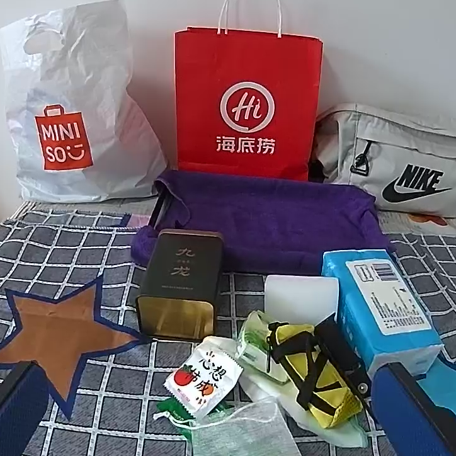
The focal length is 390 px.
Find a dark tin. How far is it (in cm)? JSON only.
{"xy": [181, 284], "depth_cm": 38.6}
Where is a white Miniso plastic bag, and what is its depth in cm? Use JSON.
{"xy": [73, 114], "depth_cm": 49.6}
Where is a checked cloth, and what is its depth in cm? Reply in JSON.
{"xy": [123, 448], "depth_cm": 30.1}
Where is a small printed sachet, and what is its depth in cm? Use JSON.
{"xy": [203, 378], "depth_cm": 33.8}
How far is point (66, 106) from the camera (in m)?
0.489
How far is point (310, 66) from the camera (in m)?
0.533
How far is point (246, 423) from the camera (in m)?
0.302
